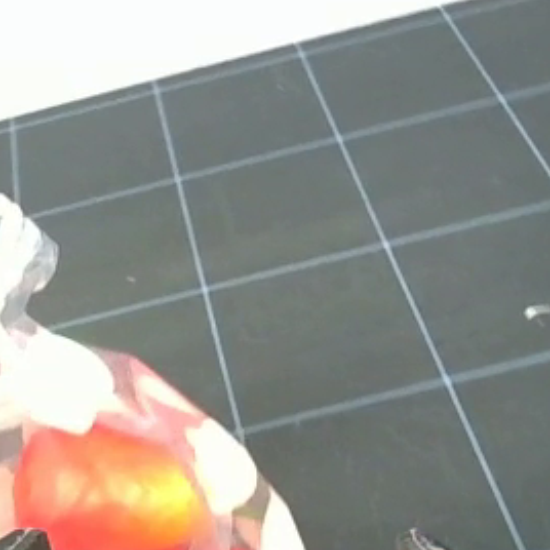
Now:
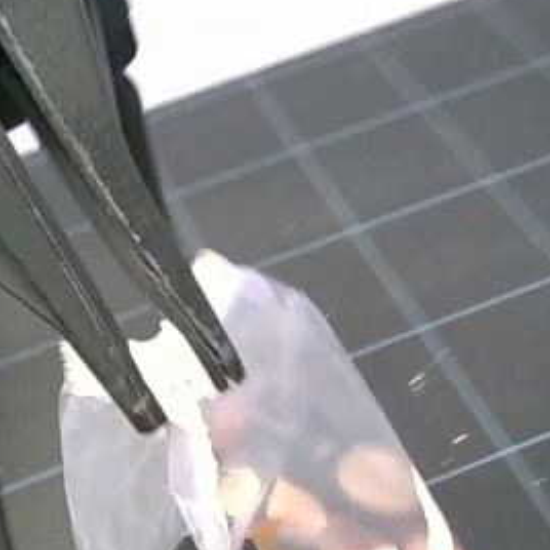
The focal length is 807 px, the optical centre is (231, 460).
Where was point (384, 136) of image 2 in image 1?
[283, 173]
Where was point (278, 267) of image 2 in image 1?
[96, 326]
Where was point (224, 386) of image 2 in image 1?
moved
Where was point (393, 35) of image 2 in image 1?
[335, 49]
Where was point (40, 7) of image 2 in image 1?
out of view
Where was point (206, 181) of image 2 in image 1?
[67, 206]
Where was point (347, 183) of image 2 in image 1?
[221, 228]
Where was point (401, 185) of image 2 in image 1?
[281, 238]
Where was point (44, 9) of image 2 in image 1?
out of view
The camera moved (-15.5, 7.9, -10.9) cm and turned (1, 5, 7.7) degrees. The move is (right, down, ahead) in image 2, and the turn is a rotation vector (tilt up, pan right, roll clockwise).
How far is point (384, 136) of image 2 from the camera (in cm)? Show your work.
Same point in image 1: (283, 173)
Lens distortion: small
Without the rotation = (283, 173) rotated by (-1, -5, -7.7) degrees = (175, 189)
Disparity in x = 175 − 384 = -209 px
Pixels from centre = 175 − 231 = -56 px
Depth = (focal length × move right − pixels from centre × move ahead) / disparity = (807 × (-15.5) − (-56) × (-10.9)) / (-209) = (-12508.5 − 610.4) / (-209) = -13118.9 / (-209) = 62.8 cm
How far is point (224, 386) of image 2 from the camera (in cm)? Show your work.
Same point in image 1: it moved, so can't triangulate
Depth by eye ≈ 14.4 cm
